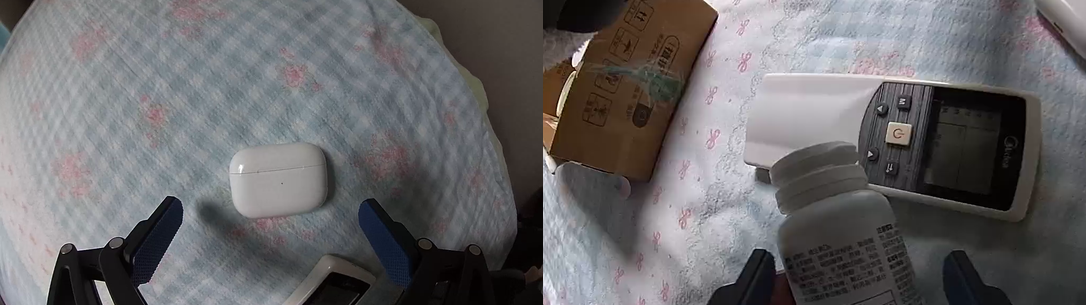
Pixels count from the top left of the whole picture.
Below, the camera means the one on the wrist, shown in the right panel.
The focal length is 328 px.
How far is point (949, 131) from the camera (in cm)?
13.1
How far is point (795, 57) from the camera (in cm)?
19.2
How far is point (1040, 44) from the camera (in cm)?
13.3
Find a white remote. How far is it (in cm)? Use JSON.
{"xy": [898, 141], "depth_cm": 13.8}
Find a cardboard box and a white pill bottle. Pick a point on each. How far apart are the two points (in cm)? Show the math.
Cardboard box: at (629, 88), depth: about 19.4 cm
White pill bottle: at (861, 299), depth: about 9.6 cm
Gap in the image plane: about 19.6 cm
Depth gap = 19.4 - 9.6 = 9.8 cm
Distance = sqrt(gap in the image plane^2 + depth gap^2) = sqrt(19.6^2 + 9.8^2) = 21.9 cm
